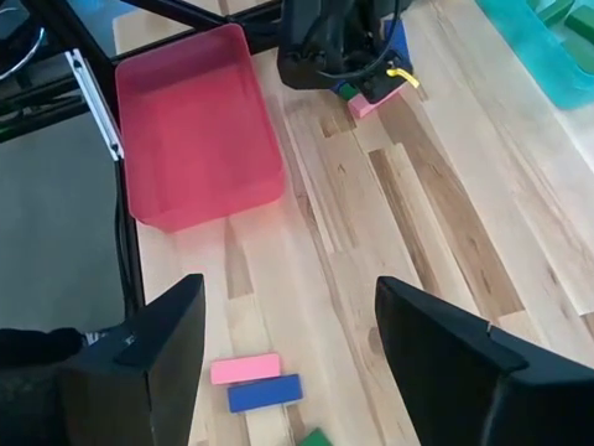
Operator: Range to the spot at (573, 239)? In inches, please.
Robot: 17.6 in
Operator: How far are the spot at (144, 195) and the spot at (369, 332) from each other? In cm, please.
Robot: 31.7 cm
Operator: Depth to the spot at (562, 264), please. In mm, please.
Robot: 439 mm
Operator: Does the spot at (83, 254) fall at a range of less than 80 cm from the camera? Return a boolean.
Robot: false
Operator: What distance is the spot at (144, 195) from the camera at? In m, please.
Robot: 0.496 m
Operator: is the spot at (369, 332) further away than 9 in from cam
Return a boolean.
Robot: true
